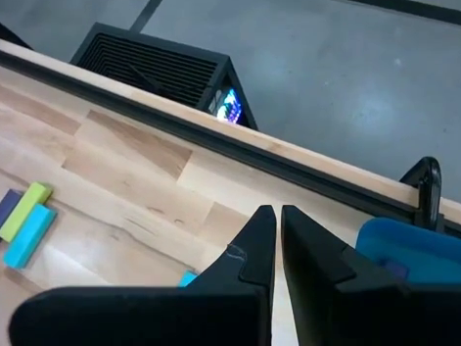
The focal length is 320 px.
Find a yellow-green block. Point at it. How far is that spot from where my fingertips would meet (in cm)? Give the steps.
Where the fingertips would meet: pixel (283, 220), depth ≈ 10.9 cm
Yellow-green block: pixel (37, 193), depth ≈ 39.6 cm
Forward = object depth − fingertip depth = 39.6 − 10.9 = 28.7 cm
Right of the fingertips ≈ -28.0 cm
Down from the fingertips ≈ 1.5 cm
Straight-line distance = √(forward² + right² + down²) = √(28.7² + (-28.0)² + 1.5²) = 40.1 cm
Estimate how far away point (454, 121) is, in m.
1.180
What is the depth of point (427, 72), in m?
1.264
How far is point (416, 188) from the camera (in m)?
0.324
